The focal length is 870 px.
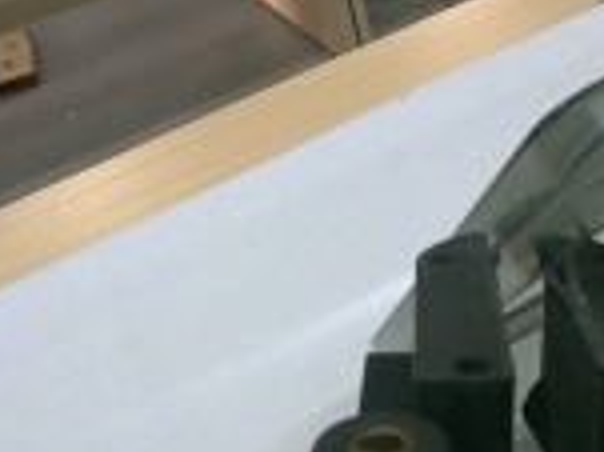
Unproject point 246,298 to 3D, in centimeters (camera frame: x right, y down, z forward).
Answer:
(-1.8, 2.4, 30.1)

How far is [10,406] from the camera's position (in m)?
0.290

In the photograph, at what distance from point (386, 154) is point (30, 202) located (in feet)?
0.592

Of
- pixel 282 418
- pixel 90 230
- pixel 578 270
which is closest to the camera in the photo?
pixel 578 270

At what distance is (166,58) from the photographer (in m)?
2.176

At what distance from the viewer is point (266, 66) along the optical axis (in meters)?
2.027

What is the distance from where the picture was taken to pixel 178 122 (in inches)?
74.90

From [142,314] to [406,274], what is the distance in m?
0.092

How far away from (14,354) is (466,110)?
0.193m

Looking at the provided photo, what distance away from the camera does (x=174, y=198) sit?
0.402m

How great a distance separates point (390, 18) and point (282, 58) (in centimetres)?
26.3

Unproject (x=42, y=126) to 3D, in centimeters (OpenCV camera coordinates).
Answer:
(-56.0, -21.9, 204.2)

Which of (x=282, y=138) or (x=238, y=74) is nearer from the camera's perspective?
(x=282, y=138)

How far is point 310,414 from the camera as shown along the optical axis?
0.251 metres

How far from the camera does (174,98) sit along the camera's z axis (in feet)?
6.558

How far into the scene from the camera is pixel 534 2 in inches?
18.35

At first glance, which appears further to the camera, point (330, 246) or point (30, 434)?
point (330, 246)

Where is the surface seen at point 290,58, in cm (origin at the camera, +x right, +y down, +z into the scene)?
(-2.0, -38.2, 202.2)

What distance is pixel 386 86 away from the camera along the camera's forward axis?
1.422ft

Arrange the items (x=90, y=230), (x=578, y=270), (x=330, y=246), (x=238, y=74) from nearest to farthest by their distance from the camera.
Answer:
1. (x=578, y=270)
2. (x=330, y=246)
3. (x=90, y=230)
4. (x=238, y=74)

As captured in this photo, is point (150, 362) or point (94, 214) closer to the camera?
point (150, 362)

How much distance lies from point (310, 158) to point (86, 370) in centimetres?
12.2

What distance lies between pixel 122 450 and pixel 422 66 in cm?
25.8
